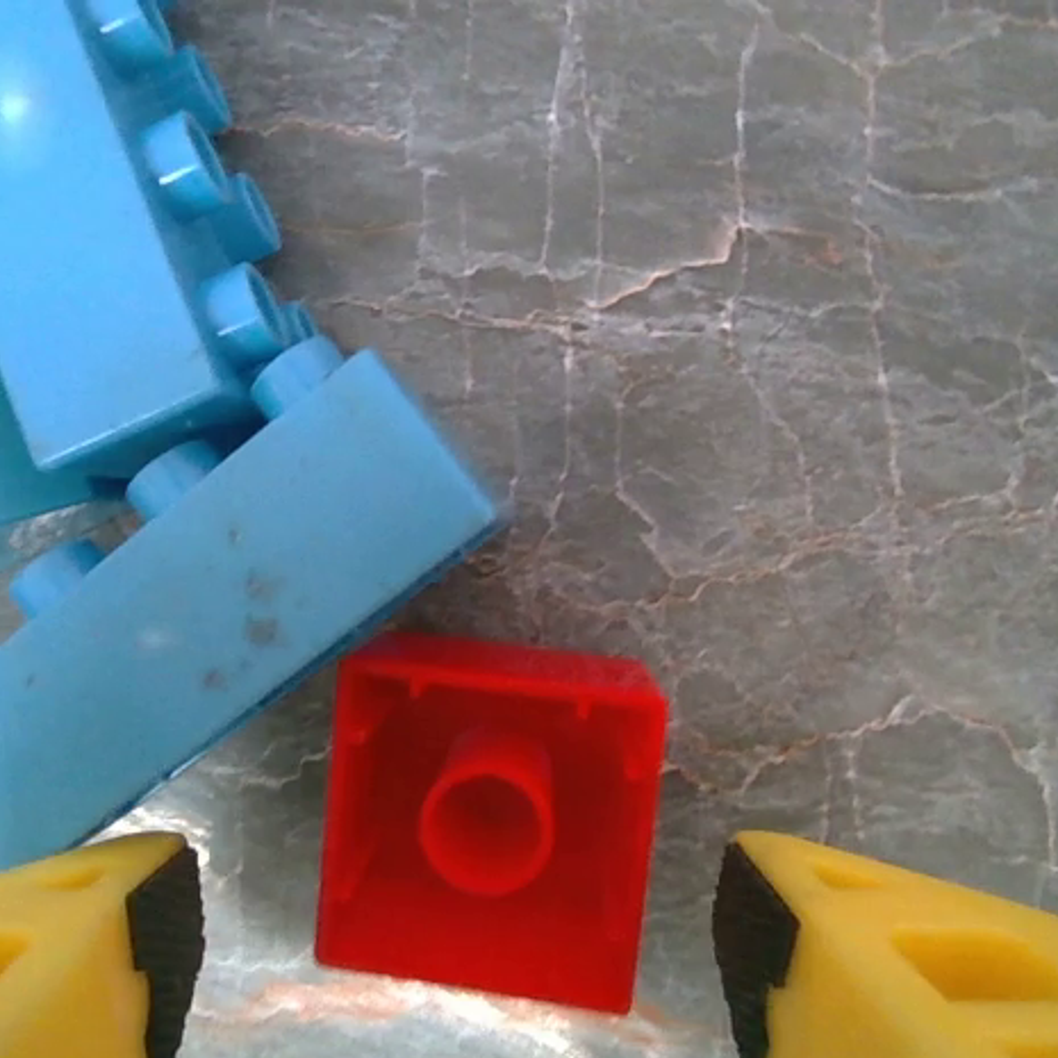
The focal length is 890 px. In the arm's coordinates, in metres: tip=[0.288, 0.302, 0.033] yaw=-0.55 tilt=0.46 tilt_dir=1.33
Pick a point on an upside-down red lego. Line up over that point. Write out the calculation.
Upside-down red lego: pixel (494, 820)
Where the gripper would land: (459, 873)
Offset right in the picture ≈ 0.003 m
Offset up in the picture ≈ 0.007 m
Picture right, in the arm's axes = (cos(yaw), sin(yaw)) = (cos(-0.55), sin(-0.55)) = (0.853, -0.523)
Picture up, in the arm's axes = (-sin(yaw), cos(yaw)) = (0.523, 0.853)
Move = offset right * picture right + offset up * picture up = 0.003 * (0.853, -0.523) + 0.007 * (0.523, 0.853) = (0.006, 0.004) m
Target = tip + move = (0.288, 0.302) + (0.006, 0.004) = (0.294, 0.306) m
Distance to move = sqrt(0.006^2 + 0.004^2) = 0.007 m
Lined up to begin with (within 0.02 m)? 0.007 < 0.02, so yes
